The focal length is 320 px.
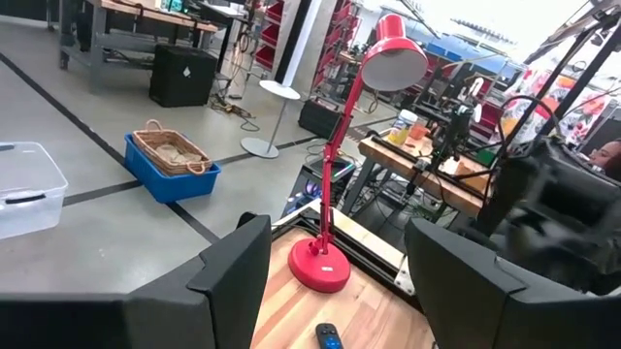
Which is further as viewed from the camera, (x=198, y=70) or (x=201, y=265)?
(x=198, y=70)

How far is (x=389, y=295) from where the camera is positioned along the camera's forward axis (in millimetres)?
746

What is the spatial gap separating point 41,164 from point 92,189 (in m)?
0.296

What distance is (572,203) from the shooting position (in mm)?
340

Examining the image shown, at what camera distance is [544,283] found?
6.1cm

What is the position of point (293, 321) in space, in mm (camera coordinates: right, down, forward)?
(-36, 272, 589)

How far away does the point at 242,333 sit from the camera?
0.253 feet

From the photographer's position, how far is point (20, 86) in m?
2.660

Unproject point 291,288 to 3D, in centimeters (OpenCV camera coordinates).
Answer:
(-4.4, 23.4, 65.7)

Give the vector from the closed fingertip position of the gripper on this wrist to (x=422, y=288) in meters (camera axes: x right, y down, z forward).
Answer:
(0.022, 0.013, -0.020)

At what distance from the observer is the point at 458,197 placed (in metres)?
1.588

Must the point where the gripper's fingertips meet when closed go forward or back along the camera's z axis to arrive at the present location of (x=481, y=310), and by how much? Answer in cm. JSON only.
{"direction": "back", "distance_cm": 4.5}

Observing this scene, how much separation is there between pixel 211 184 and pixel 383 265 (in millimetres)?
1696

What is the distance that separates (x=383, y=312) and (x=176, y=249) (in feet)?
4.689

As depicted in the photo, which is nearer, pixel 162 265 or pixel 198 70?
pixel 162 265

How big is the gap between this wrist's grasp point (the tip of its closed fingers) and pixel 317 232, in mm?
734

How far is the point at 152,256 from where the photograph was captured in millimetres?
1669

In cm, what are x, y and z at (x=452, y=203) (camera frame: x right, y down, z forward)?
(71.8, 13.4, 160.5)

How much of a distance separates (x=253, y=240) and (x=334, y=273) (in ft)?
2.138

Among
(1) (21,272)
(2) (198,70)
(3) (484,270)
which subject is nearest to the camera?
(3) (484,270)

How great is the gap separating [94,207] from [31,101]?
147.1 cm

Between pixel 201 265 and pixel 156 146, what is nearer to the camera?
pixel 201 265

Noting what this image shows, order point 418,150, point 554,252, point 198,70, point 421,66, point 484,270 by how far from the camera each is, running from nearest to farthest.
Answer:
point 484,270 → point 554,252 → point 421,66 → point 418,150 → point 198,70

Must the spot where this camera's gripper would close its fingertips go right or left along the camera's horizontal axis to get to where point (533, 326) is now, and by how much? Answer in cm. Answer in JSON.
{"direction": "right", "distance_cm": 2.7}

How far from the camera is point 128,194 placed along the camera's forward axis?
2012mm

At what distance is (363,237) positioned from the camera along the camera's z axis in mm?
899

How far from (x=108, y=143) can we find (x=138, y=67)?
127.7cm
